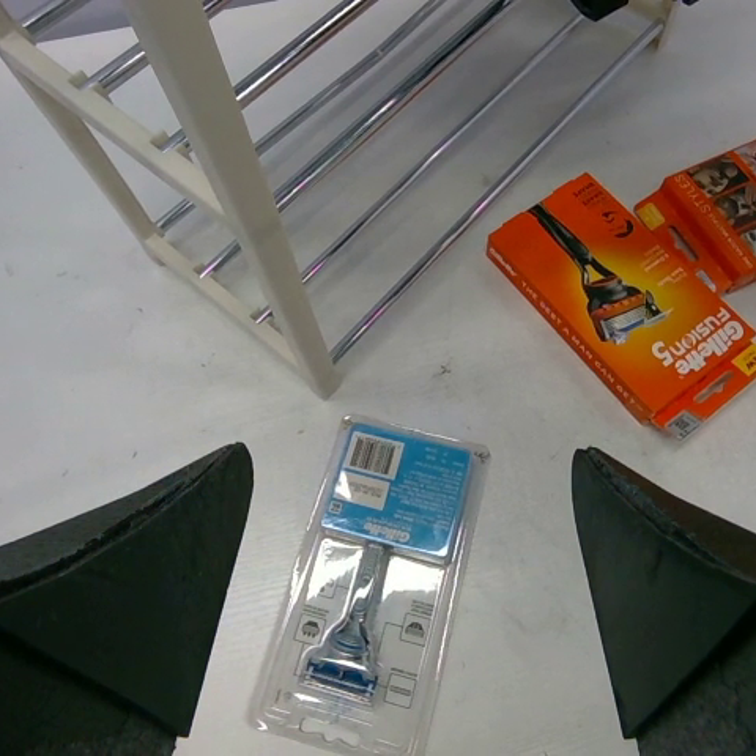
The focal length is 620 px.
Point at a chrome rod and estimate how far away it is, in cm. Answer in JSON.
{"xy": [460, 227], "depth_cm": 47.8}
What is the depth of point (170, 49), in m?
0.172
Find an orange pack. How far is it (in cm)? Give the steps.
Location: (618, 292)
Edge pixels: (539, 204), (722, 404)
Size in the image = √((722 − 539)² + (404 − 204)²) = 271 px
Actual size ≈ 19.2 cm
Depth = focal length × actual size / size in the image = 620 × 19.2 / 271 = 43.9 cm
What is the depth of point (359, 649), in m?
0.355
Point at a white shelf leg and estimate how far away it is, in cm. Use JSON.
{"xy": [174, 30], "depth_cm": 16.9}
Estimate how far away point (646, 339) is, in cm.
42.0
